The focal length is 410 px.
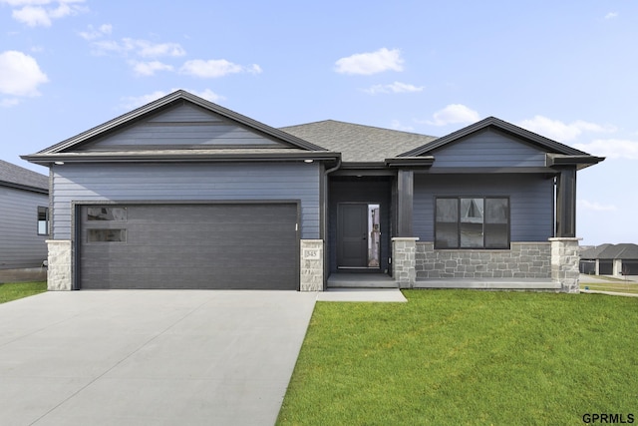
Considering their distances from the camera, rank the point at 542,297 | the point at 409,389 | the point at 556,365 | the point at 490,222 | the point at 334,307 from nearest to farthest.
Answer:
the point at 409,389 < the point at 556,365 < the point at 334,307 < the point at 542,297 < the point at 490,222

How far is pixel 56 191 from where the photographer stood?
1095cm

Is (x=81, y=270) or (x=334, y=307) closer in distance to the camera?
(x=334, y=307)

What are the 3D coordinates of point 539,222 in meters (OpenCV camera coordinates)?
(6.60, 0.30, 12.31)

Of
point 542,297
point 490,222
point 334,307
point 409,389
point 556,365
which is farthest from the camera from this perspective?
point 490,222

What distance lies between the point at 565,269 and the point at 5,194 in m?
19.9

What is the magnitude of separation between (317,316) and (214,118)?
20.7 feet

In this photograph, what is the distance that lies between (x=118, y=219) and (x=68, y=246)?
1455 millimetres

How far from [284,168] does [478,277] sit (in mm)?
6461

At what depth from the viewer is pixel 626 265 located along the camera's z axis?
35406 mm

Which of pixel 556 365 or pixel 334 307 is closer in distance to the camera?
pixel 556 365

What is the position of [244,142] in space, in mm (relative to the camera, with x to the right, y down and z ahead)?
(-1995, -1901, 11062)

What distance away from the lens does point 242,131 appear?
1109cm

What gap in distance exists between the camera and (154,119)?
11.2 m

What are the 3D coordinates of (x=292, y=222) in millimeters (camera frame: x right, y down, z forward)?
(-686, 259, 10703)

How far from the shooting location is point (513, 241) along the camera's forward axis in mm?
12172

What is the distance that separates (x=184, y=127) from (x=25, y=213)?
11.0 m

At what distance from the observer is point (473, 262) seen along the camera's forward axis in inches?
475

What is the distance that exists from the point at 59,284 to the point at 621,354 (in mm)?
12225

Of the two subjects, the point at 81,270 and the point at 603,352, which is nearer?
the point at 603,352

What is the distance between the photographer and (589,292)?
39.5 feet

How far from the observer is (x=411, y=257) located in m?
11.1

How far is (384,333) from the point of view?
6.50m
